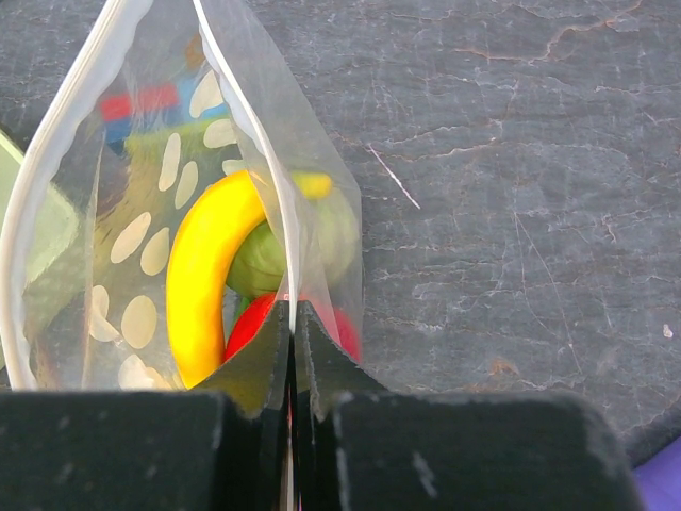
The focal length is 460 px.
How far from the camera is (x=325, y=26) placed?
412 mm

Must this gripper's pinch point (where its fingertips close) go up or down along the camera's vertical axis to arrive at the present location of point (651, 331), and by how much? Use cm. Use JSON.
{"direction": "down", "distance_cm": 3.9}

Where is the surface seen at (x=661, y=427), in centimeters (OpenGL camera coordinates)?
(22.3, -12.0, -34.1)

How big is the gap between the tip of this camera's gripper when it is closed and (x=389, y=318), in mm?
212

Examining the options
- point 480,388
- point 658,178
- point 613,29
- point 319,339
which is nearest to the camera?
point 319,339

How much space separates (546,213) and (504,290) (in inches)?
2.81

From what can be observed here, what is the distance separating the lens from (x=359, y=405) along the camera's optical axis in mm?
34

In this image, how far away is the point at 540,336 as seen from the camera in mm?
353

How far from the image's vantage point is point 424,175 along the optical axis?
38.1cm

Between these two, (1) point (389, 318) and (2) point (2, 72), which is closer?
(1) point (389, 318)

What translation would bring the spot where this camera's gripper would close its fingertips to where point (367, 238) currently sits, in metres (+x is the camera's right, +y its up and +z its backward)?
(0.036, 0.030, -0.218)

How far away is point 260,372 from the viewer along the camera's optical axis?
0.086 m

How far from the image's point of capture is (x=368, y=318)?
1.154 ft

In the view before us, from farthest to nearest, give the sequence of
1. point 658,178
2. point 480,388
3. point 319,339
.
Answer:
point 658,178
point 480,388
point 319,339

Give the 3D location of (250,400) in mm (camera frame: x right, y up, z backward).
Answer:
(-14, -23, -72)

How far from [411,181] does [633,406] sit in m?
0.227

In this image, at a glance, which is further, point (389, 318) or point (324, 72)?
point (324, 72)

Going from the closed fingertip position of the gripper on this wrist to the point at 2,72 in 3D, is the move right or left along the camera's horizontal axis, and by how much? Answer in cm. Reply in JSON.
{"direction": "left", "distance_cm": 29.5}

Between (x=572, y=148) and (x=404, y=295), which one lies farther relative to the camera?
(x=572, y=148)

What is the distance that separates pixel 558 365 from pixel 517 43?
27.2 centimetres

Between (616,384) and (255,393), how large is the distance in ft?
1.149

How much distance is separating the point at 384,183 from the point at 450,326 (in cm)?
12.3

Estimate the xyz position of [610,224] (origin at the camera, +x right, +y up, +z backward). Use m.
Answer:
(0.208, 0.024, -0.376)

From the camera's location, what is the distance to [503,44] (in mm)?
412

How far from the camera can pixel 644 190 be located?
15.10 inches

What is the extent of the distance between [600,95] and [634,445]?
27.4 cm

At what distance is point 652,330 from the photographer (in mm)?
357
